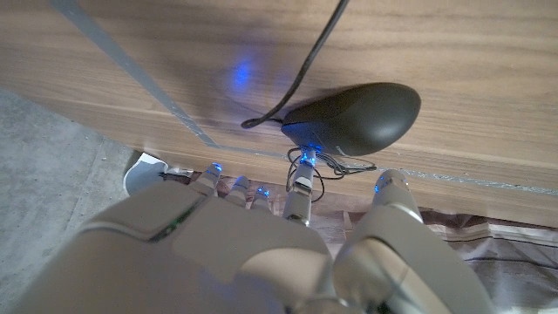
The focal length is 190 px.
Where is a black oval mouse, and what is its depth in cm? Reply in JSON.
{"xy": [353, 122], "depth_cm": 13.1}
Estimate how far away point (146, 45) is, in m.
0.127
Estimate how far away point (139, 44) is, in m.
0.127
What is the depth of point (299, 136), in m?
0.170
